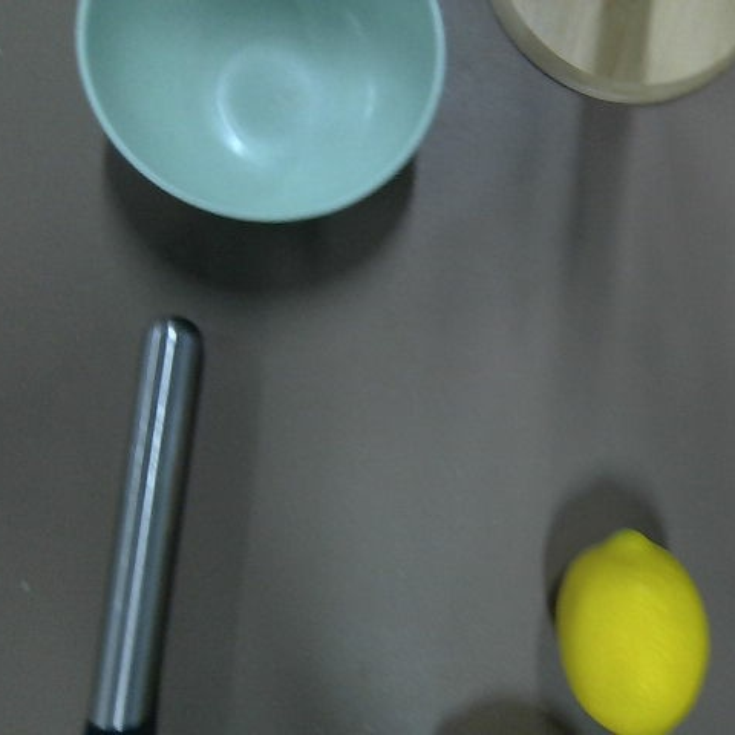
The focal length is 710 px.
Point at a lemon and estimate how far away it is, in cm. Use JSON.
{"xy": [633, 639], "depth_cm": 28.8}
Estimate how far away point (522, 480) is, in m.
0.343
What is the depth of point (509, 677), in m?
0.343
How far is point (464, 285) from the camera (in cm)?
33.8
